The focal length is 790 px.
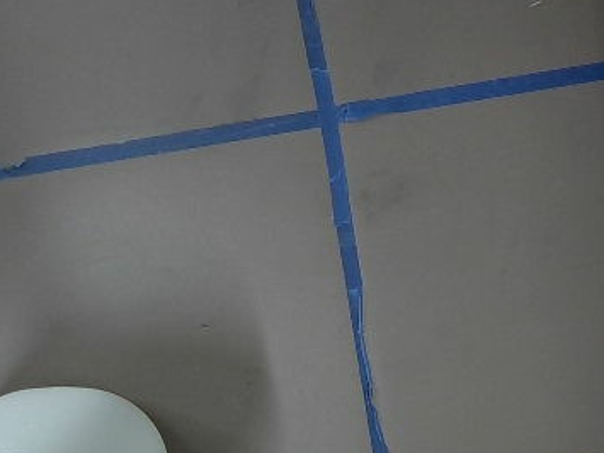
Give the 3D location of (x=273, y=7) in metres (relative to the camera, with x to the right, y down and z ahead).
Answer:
(-0.015, -0.120, 0.446)

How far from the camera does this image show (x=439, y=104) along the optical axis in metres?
0.45

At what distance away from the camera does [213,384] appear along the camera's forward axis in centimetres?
48.1

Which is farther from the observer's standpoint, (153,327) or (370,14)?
(153,327)

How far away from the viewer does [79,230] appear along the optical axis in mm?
472

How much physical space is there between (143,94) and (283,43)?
8.3cm

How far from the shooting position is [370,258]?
0.46m

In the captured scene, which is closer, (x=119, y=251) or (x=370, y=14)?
(x=370, y=14)

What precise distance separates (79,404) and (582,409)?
299 mm

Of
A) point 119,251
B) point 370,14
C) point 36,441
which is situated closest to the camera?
point 36,441

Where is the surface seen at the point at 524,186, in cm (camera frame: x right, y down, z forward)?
(13.0, -2.4, 45.1)

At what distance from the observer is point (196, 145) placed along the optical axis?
46.0 centimetres

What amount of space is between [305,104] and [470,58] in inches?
3.80

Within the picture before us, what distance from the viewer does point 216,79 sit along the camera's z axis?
45.4 cm

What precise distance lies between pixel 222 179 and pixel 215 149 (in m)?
0.02

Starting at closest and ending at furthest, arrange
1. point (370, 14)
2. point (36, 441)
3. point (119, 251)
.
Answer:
point (36, 441), point (370, 14), point (119, 251)

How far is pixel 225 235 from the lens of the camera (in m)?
0.47

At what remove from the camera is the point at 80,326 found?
481 mm

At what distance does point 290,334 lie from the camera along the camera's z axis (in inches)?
18.62

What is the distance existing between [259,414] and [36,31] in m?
0.25

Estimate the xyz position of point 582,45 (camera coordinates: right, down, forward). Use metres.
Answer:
(0.158, -0.103, 0.437)

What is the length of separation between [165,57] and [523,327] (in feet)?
0.85

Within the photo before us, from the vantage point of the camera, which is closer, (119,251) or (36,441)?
(36,441)
